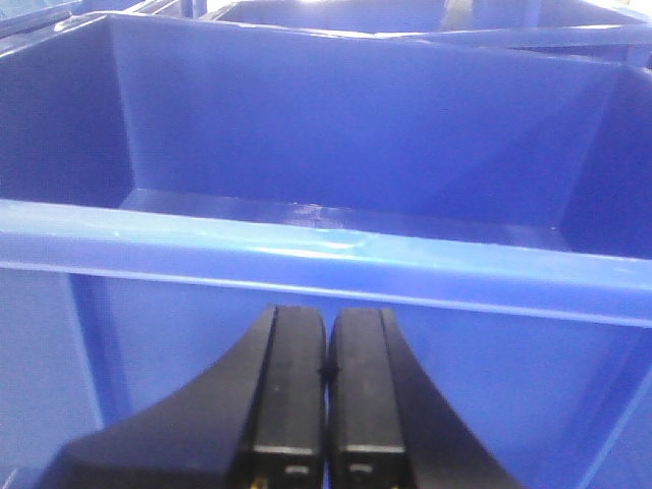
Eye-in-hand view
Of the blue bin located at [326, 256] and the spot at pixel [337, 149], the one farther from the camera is the spot at pixel [337, 149].
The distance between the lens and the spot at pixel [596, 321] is 6.2 inches.
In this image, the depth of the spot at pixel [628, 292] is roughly 6.7 inches.
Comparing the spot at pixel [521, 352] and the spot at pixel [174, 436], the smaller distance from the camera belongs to the spot at pixel [174, 436].
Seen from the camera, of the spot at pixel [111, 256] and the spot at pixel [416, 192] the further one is the spot at pixel [416, 192].
